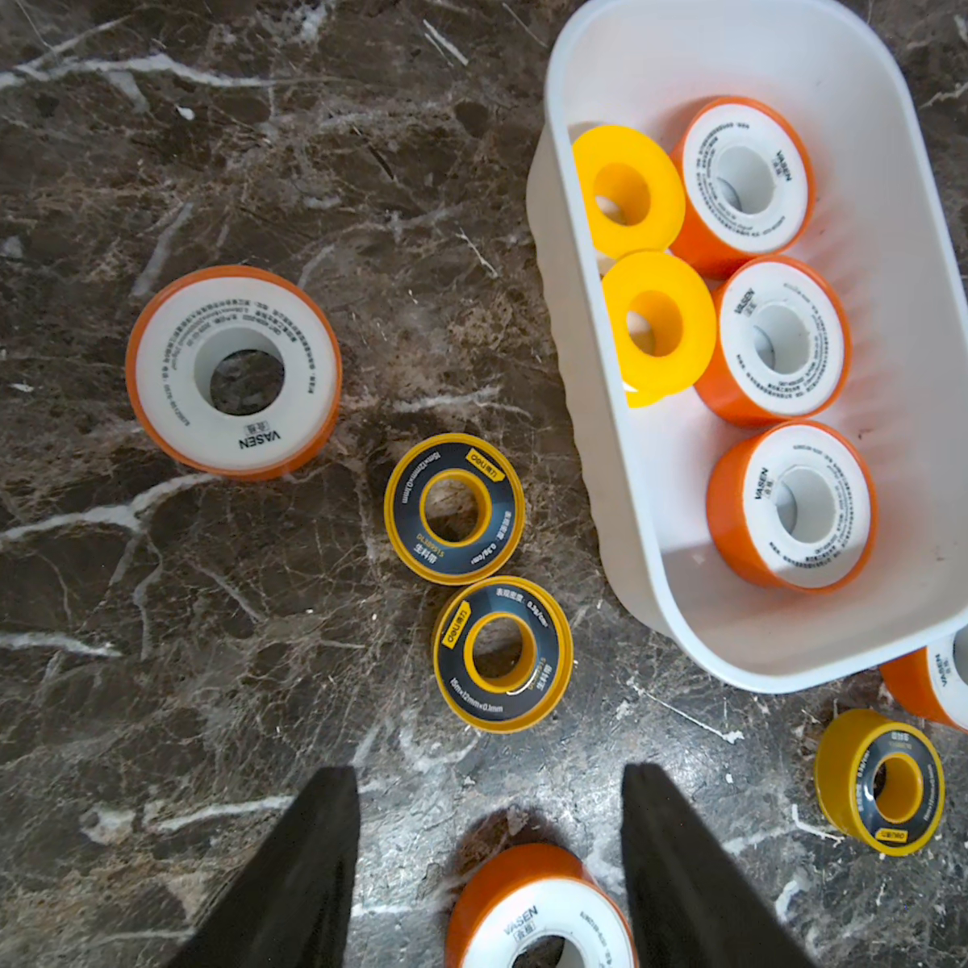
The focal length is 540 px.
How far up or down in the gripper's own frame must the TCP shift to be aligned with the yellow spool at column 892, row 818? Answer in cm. down: 15.0 centimetres
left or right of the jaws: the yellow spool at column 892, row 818 right
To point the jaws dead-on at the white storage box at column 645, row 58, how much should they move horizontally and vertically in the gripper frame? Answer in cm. right: 6.9 centimetres and up: 13.5 centimetres
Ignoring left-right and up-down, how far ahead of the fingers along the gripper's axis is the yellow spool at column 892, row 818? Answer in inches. roughly 3.6 inches
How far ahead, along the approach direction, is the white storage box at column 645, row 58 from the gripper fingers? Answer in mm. roughly 223 millimetres
